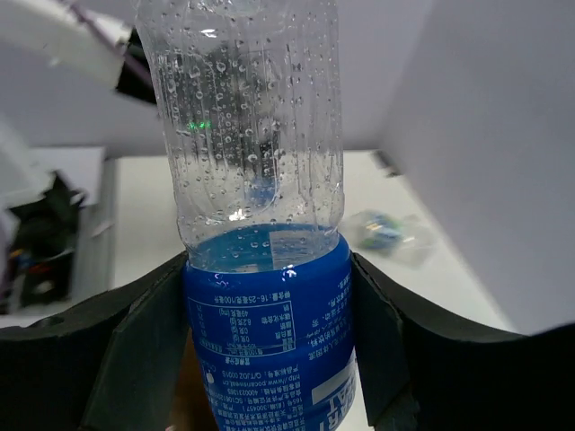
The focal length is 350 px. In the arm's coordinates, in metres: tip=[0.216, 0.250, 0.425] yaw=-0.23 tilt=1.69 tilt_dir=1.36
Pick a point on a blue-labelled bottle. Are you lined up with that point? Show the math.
Blue-labelled bottle: at (246, 69)
Going straight down, the gripper lands at: (272, 259)
Error right in the image ≈ -0.020 m
Error up in the image ≈ 0.003 m
Image right, in the arm's axes = (cos(yaw), sin(yaw)) = (cos(-0.23), sin(-0.23)) = (0.974, -0.228)
Image up, in the arm's axes = (-sin(yaw), cos(yaw)) = (0.228, 0.974)
Move = error right × image right + error up × image up = -0.020 × (0.974, -0.228) + 0.003 × (0.228, 0.974) = (-0.019, 0.007) m
New position = tip + move = (0.216, 0.250) + (-0.019, 0.007) = (0.197, 0.257) m
Length of the move = √((-0.019)² + 0.007²) = 0.02025 m
Lined up (within 0.02 m)? 0.02025 ≥ 0.02, so no
